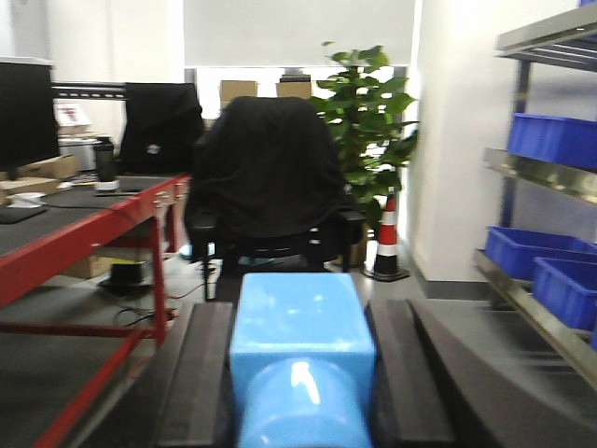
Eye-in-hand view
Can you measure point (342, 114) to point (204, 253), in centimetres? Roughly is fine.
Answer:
153 centimetres
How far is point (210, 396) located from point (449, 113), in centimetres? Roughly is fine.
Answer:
245 centimetres
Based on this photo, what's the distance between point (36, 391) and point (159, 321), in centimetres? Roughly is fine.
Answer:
50 centimetres
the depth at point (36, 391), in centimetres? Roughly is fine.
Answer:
177 centimetres
